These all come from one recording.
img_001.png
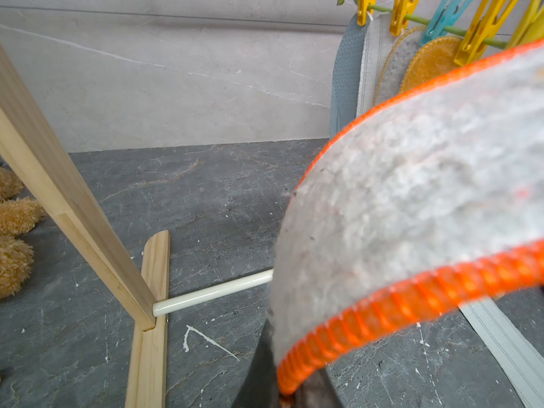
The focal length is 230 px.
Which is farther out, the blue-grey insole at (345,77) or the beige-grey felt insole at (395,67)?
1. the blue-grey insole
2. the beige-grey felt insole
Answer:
1
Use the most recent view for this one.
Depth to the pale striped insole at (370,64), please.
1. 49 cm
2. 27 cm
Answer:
2
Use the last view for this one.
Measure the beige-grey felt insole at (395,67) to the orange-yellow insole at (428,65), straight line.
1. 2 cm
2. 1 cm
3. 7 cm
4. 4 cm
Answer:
4
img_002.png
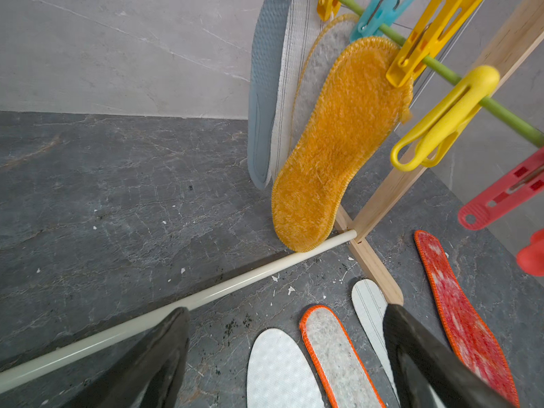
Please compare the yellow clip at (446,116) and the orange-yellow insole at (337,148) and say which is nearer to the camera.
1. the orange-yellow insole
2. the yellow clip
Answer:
2
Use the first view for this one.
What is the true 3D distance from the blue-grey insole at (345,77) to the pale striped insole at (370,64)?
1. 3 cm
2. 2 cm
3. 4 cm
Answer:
3
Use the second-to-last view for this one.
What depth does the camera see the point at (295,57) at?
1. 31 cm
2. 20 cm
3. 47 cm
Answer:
3
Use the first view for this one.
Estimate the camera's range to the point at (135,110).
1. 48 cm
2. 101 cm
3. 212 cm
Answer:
1
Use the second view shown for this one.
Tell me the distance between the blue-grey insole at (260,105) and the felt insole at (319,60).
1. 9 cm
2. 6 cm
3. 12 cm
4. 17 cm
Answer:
3
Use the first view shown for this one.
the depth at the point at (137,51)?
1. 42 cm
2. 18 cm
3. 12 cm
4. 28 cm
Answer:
1
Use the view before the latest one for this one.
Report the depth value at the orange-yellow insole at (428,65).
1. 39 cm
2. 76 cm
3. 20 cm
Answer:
3
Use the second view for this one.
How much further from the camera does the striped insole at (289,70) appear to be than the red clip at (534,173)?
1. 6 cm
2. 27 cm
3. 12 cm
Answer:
3
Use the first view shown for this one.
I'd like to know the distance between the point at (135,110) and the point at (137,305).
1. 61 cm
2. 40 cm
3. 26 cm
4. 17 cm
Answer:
2
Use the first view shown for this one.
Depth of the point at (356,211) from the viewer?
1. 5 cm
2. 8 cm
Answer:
1
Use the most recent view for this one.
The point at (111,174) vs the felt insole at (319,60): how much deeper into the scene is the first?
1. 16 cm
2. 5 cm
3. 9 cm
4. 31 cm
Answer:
1
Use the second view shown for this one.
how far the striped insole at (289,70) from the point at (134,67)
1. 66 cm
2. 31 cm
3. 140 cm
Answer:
2
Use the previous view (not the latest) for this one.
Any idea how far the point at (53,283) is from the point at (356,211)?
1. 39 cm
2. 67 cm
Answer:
1
